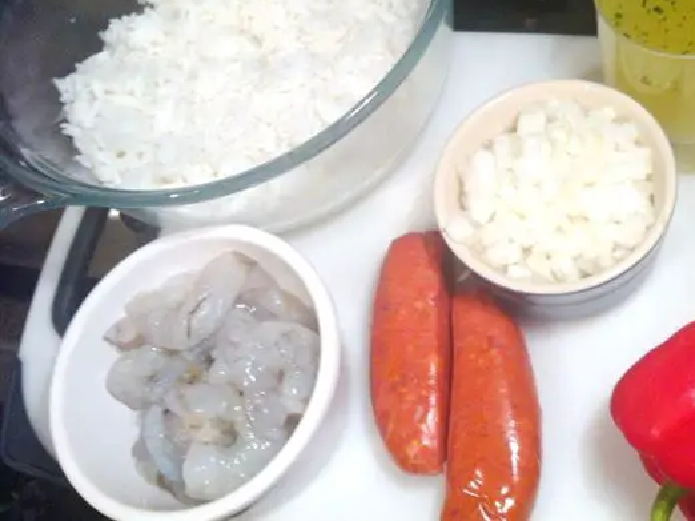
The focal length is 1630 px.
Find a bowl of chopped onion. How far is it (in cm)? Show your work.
Pixel: (557, 195)
Edges: (440, 227), (674, 163)
Size in the image = √((674 - 440)² + (227 - 163)²) = 243 px
True size ≈ 9.2 cm
Depth = focal length · true size / size in the image = 1630 · 9.2 / 243 = 61.7 cm
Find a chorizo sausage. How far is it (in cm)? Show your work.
Pixel: (413, 352)
Edges: (413, 232), (413, 472)
Size in the image = 472 - 232 = 240 px
True size ≈ 9.0 cm
Depth = focal length · true size / size in the image = 1630 · 9.0 / 240 = 61.1 cm
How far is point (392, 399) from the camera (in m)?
0.603
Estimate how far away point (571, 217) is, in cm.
61.9
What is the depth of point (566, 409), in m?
0.622
